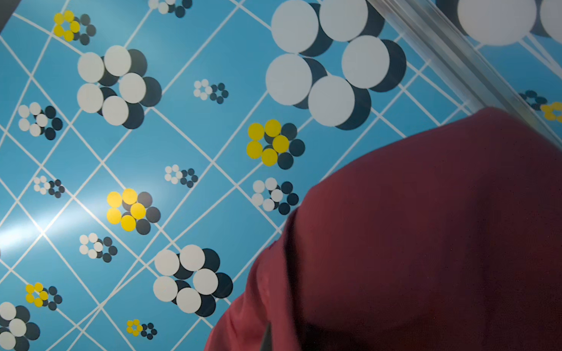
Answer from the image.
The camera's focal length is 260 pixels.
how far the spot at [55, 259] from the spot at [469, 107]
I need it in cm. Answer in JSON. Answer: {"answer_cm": 75.9}
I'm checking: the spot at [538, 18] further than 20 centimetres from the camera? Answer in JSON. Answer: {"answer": true}
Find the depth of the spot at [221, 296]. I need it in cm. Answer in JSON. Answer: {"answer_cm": 45.5}
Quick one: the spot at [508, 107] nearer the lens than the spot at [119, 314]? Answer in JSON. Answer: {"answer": true}
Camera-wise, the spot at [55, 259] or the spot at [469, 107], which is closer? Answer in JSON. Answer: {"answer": "spot at [469, 107]"}
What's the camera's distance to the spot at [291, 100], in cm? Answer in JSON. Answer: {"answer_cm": 42.3}
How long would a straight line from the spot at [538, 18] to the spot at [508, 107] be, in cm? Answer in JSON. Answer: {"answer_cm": 11.5}
